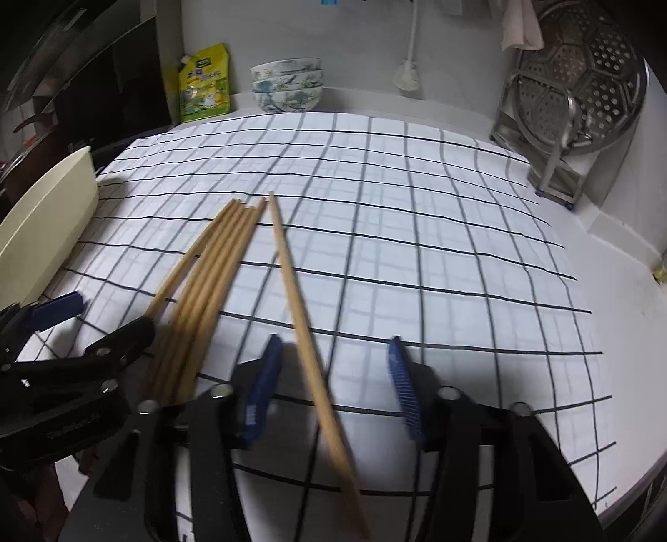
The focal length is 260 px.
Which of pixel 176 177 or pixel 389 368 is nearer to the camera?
pixel 389 368

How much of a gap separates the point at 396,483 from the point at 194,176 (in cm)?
31.2

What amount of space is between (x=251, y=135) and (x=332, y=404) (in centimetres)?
33.4

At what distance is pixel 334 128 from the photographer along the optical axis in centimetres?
28.8

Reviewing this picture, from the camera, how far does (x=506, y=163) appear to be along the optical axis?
24.7cm

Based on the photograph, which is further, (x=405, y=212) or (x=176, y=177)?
(x=176, y=177)

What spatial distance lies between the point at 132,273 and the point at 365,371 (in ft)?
0.59

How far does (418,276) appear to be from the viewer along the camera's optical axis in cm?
15.5

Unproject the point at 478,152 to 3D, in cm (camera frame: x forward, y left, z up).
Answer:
(25.4, -18.1, 16.5)

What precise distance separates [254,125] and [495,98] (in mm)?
438

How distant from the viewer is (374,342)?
0.13m

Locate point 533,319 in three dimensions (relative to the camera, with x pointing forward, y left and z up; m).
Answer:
(0.134, -0.135, -0.024)

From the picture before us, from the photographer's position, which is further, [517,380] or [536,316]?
[536,316]

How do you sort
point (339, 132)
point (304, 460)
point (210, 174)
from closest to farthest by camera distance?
point (304, 460) < point (210, 174) < point (339, 132)

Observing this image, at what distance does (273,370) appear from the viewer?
0.10m

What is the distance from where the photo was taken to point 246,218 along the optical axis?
7.16 inches

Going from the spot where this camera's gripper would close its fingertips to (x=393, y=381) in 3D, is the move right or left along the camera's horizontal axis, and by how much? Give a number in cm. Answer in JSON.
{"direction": "right", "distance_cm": 2.7}

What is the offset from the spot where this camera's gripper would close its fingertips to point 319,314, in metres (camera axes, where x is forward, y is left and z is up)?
(0.008, 0.010, 0.021)

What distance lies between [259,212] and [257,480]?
0.18 meters

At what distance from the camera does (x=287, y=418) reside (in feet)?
0.34

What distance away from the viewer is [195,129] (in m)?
0.32

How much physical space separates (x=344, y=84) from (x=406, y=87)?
4.54 inches

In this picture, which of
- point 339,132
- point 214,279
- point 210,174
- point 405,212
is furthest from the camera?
point 339,132

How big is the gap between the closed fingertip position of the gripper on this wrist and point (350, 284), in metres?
0.04

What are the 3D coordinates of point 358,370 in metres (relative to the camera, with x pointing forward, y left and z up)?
(0.119, -0.011, -0.041)

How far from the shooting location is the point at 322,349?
125mm

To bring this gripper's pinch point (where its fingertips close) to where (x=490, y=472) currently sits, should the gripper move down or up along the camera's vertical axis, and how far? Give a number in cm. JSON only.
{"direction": "down", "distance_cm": 5.5}
